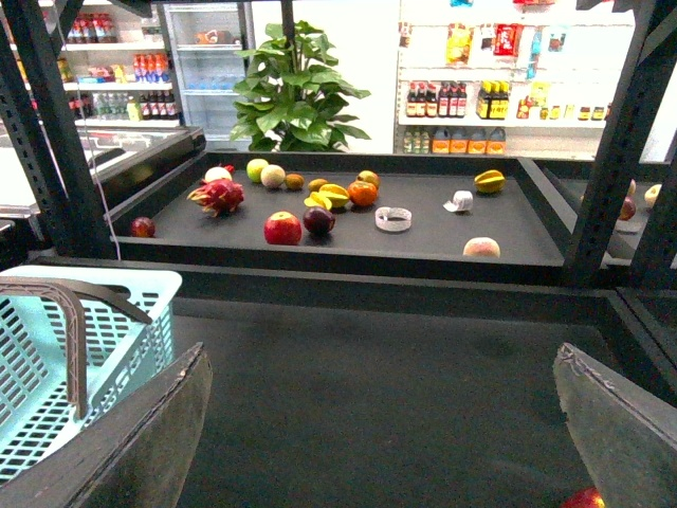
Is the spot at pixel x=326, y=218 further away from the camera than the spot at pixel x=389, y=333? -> yes
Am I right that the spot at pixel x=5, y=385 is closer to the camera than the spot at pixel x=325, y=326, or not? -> yes
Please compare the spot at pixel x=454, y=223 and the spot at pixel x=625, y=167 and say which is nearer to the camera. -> the spot at pixel x=625, y=167
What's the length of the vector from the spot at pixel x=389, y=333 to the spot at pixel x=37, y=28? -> 828 mm
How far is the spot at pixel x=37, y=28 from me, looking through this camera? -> 736 mm
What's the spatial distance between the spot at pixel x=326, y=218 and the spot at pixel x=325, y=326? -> 411 mm
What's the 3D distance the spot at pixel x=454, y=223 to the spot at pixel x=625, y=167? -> 521 mm
